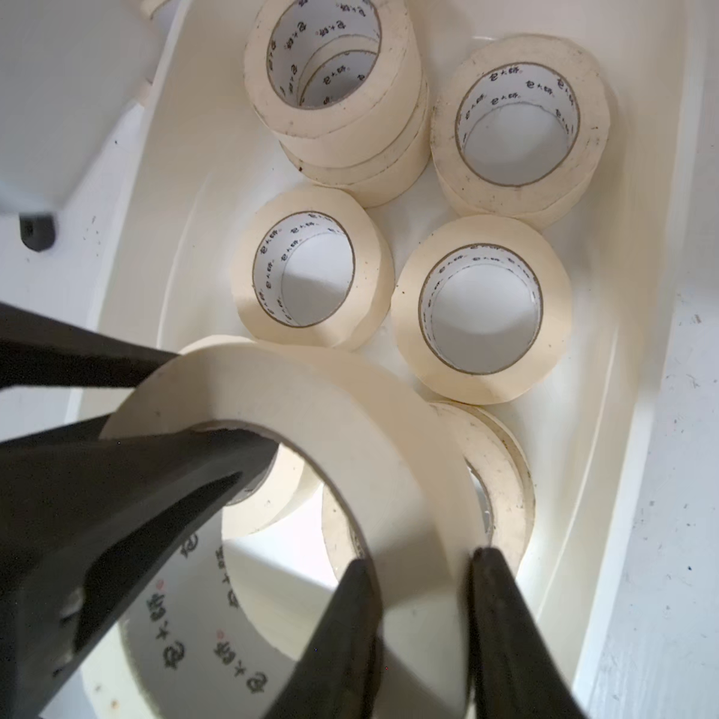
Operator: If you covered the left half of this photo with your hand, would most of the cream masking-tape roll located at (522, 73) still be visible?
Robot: Yes.
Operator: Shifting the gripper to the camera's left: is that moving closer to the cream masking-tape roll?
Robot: No.
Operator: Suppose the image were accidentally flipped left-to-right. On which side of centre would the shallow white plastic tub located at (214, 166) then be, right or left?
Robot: Right.
